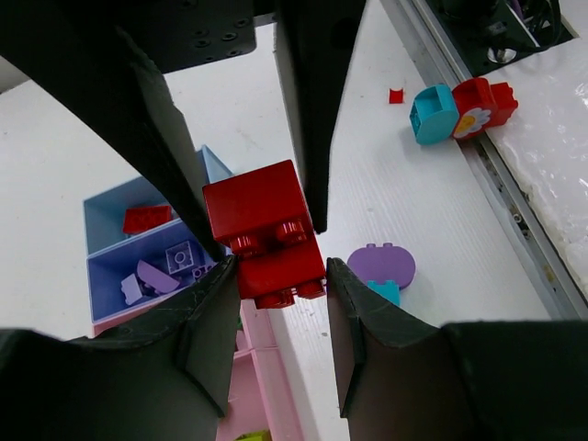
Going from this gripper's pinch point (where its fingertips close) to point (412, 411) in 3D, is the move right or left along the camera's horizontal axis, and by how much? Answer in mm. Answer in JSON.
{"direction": "right", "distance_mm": 22}

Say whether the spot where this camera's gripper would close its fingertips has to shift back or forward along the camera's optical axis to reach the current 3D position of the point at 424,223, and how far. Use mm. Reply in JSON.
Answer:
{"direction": "forward", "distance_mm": 234}

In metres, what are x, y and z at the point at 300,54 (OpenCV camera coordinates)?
(0.001, -0.044, 0.091)

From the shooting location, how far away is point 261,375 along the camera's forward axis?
30.8 cm

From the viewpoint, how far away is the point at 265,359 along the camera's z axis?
33.2cm

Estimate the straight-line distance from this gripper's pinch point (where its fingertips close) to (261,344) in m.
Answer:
0.213

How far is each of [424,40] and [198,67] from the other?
31.8 cm

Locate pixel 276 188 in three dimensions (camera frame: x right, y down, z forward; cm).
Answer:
(-0.7, -1.2, 11.9)

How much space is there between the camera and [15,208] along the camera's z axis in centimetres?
54.7

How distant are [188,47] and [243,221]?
6.1 cm

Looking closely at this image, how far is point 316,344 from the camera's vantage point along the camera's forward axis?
1.233 ft

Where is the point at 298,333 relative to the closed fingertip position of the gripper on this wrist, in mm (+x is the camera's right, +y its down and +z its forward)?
(7, 98, 234)

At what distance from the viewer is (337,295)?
0.104m

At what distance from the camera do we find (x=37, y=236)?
20.41 inches

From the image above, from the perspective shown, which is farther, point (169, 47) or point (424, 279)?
point (424, 279)

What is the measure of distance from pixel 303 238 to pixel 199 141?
0.410m

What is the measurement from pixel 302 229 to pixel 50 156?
599 mm

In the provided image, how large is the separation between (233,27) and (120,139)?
0.179ft

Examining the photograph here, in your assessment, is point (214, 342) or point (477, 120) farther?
point (477, 120)

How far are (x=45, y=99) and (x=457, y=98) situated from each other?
2.117ft

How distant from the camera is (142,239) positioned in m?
0.387

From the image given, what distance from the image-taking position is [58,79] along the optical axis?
0.081 metres

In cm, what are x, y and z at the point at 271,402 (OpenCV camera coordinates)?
(-2.2, 15.2, 30.7)

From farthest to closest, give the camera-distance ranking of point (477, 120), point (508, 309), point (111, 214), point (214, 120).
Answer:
point (214, 120) > point (111, 214) > point (477, 120) > point (508, 309)

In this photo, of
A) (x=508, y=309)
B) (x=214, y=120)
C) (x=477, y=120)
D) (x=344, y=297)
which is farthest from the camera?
(x=214, y=120)

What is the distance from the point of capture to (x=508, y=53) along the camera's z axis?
409 millimetres

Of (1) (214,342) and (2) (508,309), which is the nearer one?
(1) (214,342)
